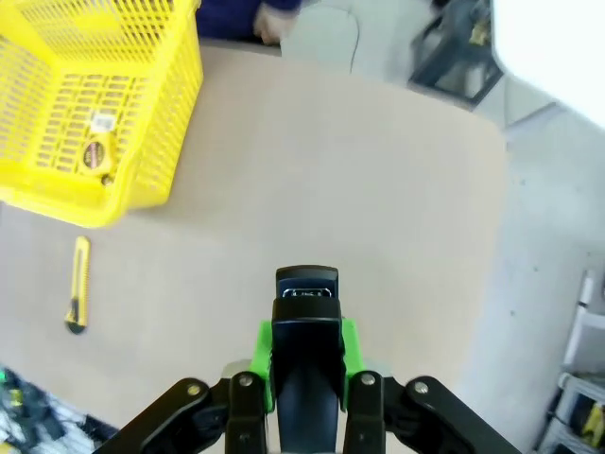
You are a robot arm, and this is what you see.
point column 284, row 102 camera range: 43.6 cm.
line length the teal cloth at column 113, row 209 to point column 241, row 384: Not found.
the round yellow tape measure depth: 40.4 cm.
